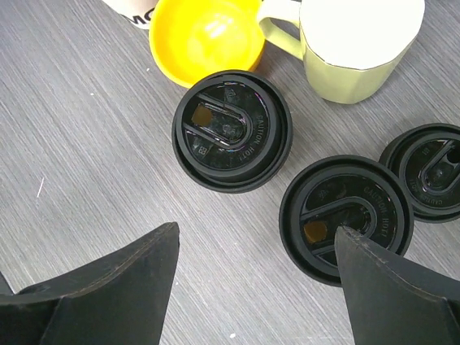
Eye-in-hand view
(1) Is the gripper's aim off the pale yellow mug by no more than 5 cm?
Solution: no
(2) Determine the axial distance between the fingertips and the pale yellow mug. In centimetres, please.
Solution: 13.7
